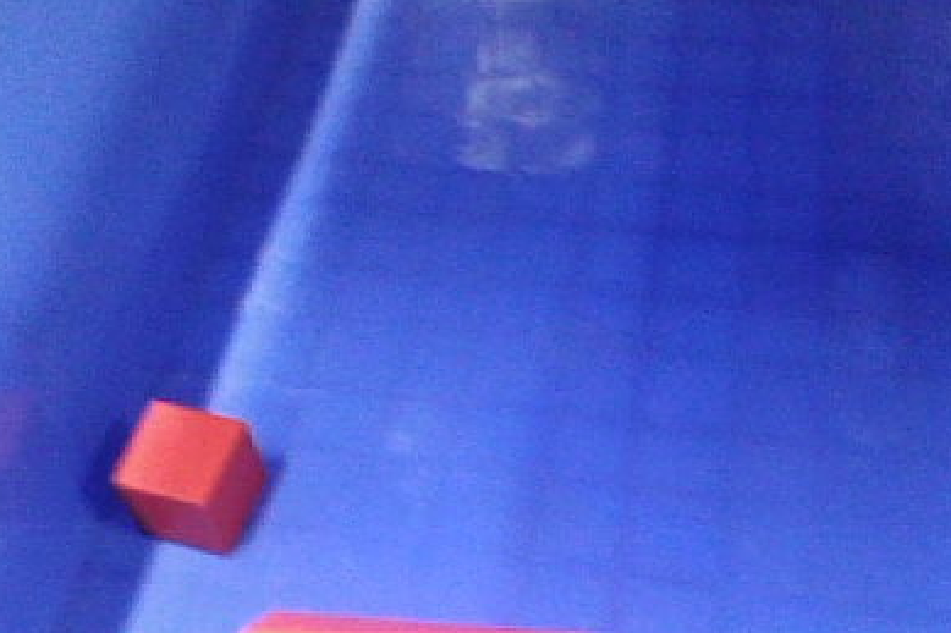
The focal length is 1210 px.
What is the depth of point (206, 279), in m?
0.498
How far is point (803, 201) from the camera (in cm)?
50.2
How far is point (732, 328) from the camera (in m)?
0.467
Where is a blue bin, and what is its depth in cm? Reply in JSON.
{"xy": [688, 279], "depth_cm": 48.3}
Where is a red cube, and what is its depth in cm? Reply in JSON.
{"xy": [187, 475], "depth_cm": 40.3}
